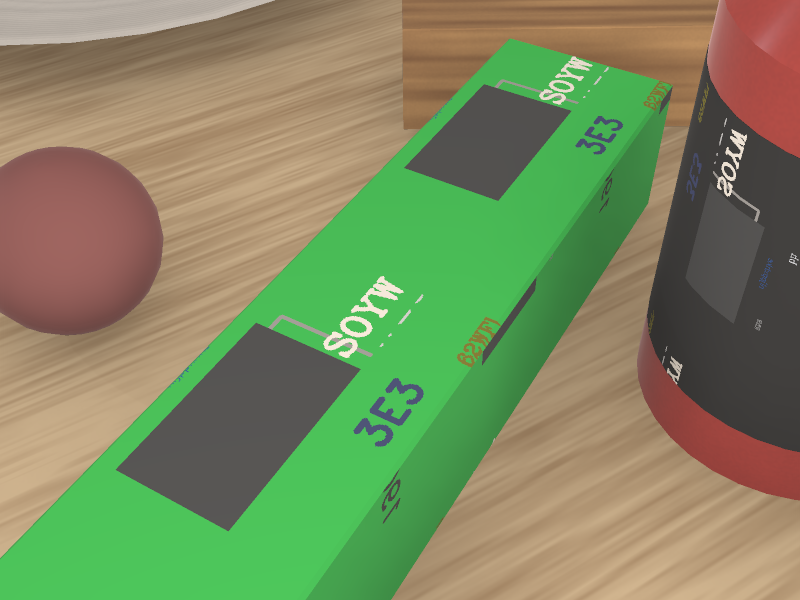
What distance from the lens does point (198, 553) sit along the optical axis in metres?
0.152

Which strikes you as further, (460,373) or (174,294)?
(174,294)

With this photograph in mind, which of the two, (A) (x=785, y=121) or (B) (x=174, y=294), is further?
(B) (x=174, y=294)

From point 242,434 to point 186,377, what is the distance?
1.7 centimetres

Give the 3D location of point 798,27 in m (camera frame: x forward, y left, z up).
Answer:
(0.149, -0.059, 0.040)

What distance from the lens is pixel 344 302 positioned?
0.623 ft

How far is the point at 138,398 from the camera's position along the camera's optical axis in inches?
8.80

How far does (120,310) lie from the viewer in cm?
22.4

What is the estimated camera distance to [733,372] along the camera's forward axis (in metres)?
0.189

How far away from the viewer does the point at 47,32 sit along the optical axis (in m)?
0.306

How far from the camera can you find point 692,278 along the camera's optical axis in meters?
0.189

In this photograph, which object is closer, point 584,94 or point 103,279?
point 103,279

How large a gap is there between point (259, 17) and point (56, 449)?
18.5cm

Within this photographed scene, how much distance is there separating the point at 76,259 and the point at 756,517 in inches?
5.85

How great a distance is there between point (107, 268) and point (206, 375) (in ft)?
0.166

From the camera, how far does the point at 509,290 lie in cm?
19.2

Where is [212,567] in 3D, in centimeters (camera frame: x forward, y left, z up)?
(15.0, 2.8, -4.0)
